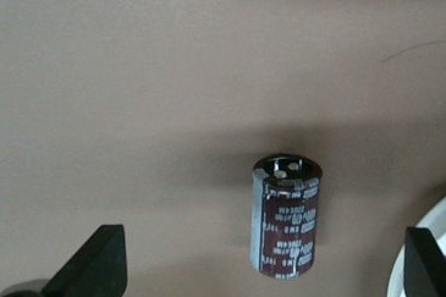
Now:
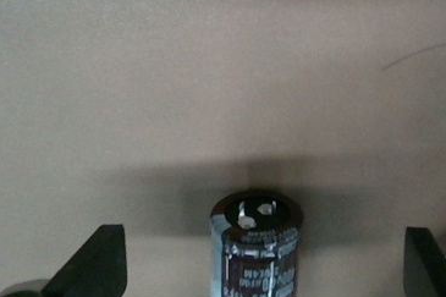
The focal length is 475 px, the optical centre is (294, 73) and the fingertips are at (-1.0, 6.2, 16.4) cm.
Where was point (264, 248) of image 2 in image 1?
[294, 190]
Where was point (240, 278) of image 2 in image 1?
[275, 213]
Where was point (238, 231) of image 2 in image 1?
[274, 179]
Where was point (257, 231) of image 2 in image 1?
[288, 179]
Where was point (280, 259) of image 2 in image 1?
[305, 200]
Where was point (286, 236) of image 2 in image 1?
[310, 183]
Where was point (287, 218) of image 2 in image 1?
[310, 172]
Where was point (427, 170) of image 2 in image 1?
[417, 139]
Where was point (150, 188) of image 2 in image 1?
[204, 151]
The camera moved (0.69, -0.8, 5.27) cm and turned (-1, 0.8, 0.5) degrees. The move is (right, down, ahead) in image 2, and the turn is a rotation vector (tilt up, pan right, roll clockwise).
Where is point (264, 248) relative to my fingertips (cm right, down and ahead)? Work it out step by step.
In image 1: (294, 190)
Lens distortion: small
With the camera's turn undone = (294, 190) rotated by (1, -0.8, -0.5) degrees = (288, 181)
Parallax in y = 181 − 248 = -67 px
Pixels from centre = 181 − 73 = 108 px
Depth = (focal length × move down − pixels from centre × move ahead) ÷ parallax = (475 × (-0.8) − 108 × 5.27) ÷ (-67) = (-380 − 569.16) ÷ (-67) = -949.16 ÷ (-67) = 14.2 cm
Right of the camera = (x − centre x) × depth ÷ focal length = (264 − 294) × 14.2 ÷ 475 = -0.9 cm
Down from the camera = (y − centre y) × depth ÷ focal length = (248 − 73) × 14.2 ÷ 475 = 5.2 cm
Offset = (right, down, depth) − fingertips = (-0.9, 5.2, 14.2) − (-1.0, 6.2, 16.4) = (0.1, -1.0, -2.2) cm
Between the fingers? maybe
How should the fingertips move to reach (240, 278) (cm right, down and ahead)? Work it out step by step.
In image 1: (275, 213)
Lens distortion: small
With the camera's turn undone = (275, 213) rotated by (1, -0.8, -0.5) degrees = (270, 204)
Parallax in y = 204 − 278 = -74 px
Pixels from centre = 204 − 73 = 131 px
Depth = (focal length × move down − pixels from centre × move ahead) ÷ parallax = (475 × (-0.8) − 131 × 5.27) ÷ (-74) = (-380 − 690.37) ÷ (-74) = -1070.37 ÷ (-74) = 14.5 cm
Right of the camera = (x − centre x) × depth ÷ focal length = (240 − 294) × 14.5 ÷ 475 = -1.6 cm
Down from the camera = (y − centre y) × depth ÷ focal length = (278 − 73) × 14.5 ÷ 475 = 6.3 cm
Offset = (right, down, depth) − fingertips = (-1.6, 6.3, 14.5) − (-1.0, 6.2, 16.4) = (-0.6, 0.1, -1.9) cm
Between the fingers? yes
